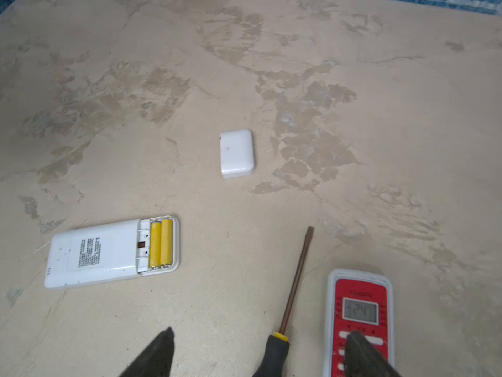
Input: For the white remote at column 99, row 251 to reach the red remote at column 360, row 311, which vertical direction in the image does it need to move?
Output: down
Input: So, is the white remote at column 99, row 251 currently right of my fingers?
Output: No
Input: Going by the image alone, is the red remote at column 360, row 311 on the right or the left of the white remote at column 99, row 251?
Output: right
